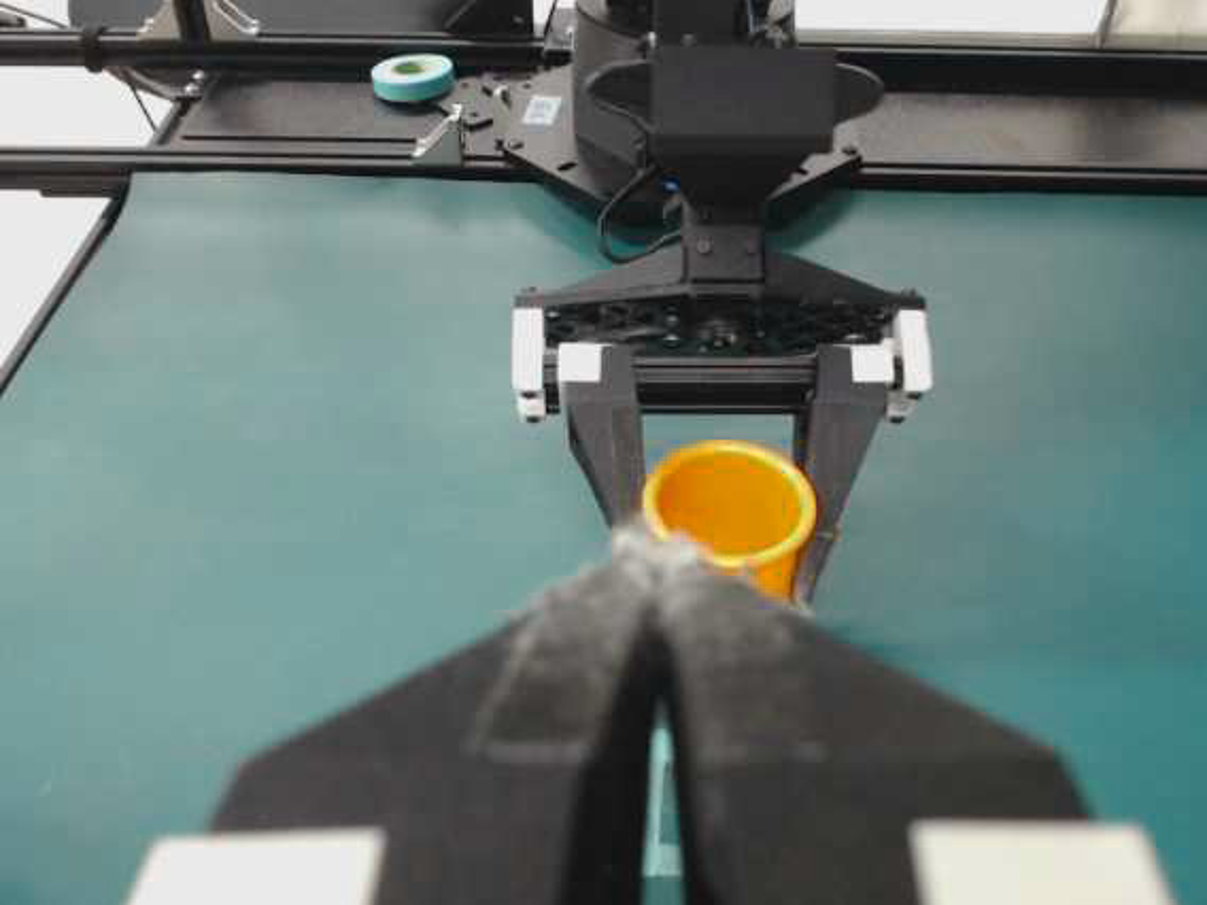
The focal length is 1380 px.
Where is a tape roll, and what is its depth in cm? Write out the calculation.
Position in the image: (409, 77)
Edges: (370, 79), (455, 79)
Size in the image = 455 - 370 = 85 px
True size ~ 3.7 cm
Distance from the camera = focal length * true size / size in the image = 1380 * 3.7 / 85 = 60.1 cm
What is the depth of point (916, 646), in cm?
36.2
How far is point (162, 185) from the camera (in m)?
0.561
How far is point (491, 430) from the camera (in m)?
0.436
